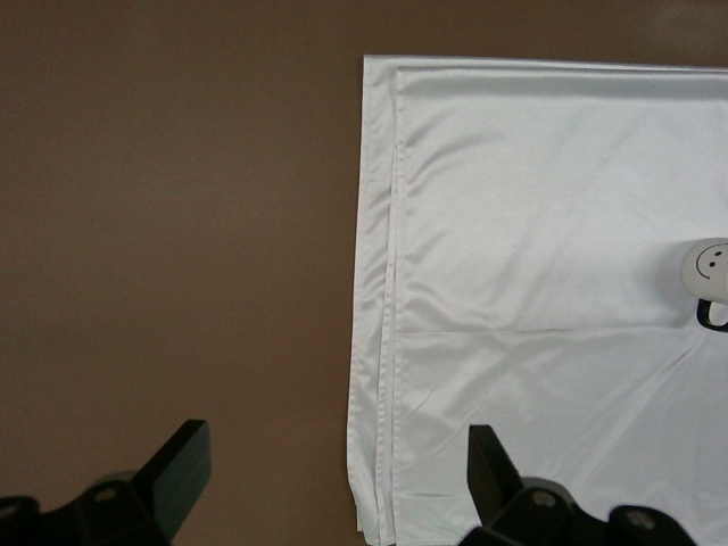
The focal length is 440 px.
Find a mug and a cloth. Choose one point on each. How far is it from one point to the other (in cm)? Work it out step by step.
Mug: pixel (703, 270), depth ≈ 56.5 cm
Cloth: pixel (537, 196), depth ≈ 59.9 cm
Difference in the image plane ≈ 22.7 cm
Depth difference = 59.9 - 56.5 = 3.4 cm
Distance = √(difference in the image plane² + depth difference²) = √(22.7² + 3.4²) = 23.0 cm
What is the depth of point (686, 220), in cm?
60.3
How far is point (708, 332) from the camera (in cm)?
62.2
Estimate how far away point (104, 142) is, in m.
0.592
